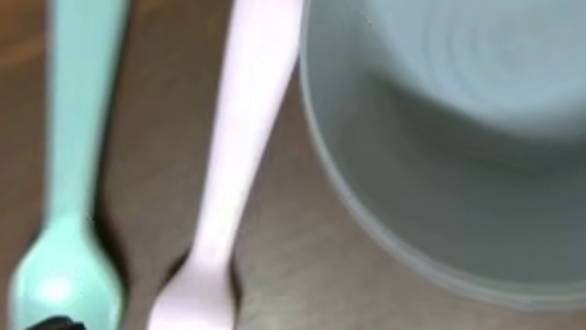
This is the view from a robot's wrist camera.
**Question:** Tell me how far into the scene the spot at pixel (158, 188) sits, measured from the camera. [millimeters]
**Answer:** 214 millimeters

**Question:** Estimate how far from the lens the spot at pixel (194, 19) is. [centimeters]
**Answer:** 20 centimeters

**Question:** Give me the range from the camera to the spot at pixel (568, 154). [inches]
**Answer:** 8 inches

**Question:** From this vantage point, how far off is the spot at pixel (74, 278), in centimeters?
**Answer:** 22 centimeters

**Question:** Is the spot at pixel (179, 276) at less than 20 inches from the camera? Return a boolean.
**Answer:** True

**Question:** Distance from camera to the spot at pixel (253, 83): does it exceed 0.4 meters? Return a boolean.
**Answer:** False

